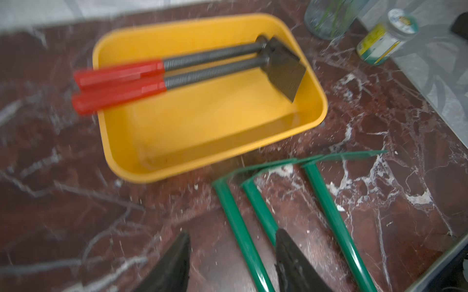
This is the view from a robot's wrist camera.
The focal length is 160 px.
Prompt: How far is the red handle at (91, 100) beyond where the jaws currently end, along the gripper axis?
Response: 14.3 centimetres

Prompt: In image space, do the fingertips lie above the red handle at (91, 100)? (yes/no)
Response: no

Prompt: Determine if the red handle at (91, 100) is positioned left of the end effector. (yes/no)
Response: yes

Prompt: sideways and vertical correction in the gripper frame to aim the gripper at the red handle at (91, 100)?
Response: left by 17.6 centimetres, up by 4.2 centimetres

